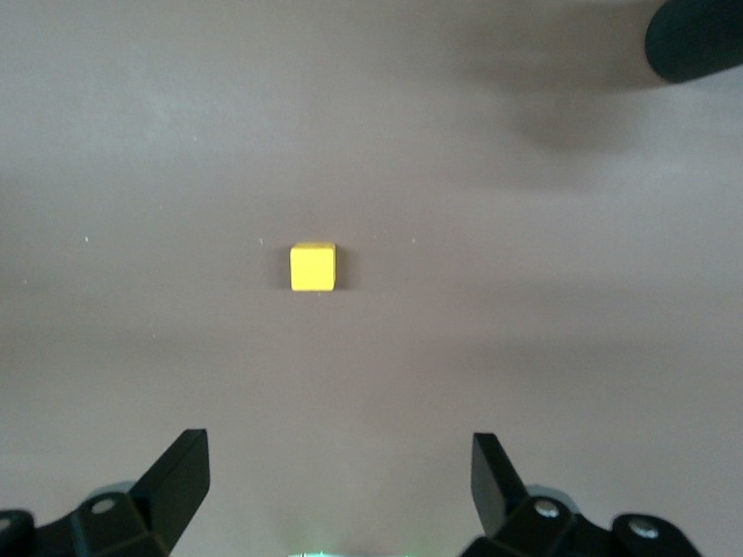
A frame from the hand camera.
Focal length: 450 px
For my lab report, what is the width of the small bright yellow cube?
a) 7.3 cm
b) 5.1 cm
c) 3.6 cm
b)
